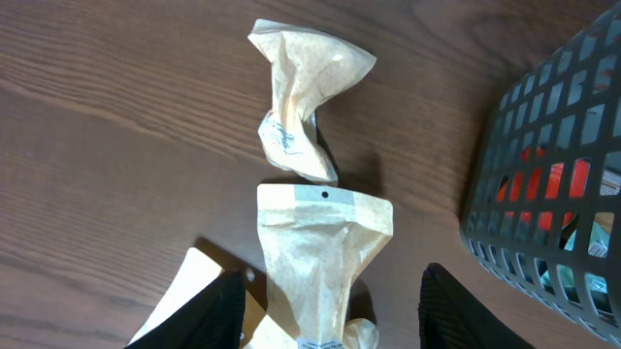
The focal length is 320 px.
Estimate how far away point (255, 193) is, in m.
0.38
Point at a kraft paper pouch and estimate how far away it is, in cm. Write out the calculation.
Pixel: (320, 64)
Opposite edges: (273, 165), (317, 31)
Size in pixels = sqrt((317 - 273)**2 + (165 - 31)**2) = 141 px
Actual size ~ 15.9 cm
Distance = focal length * actual size / size in pixels = 320 * 15.9 / 141 = 36.1 cm
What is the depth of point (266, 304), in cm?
36.4
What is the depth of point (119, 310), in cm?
35.9
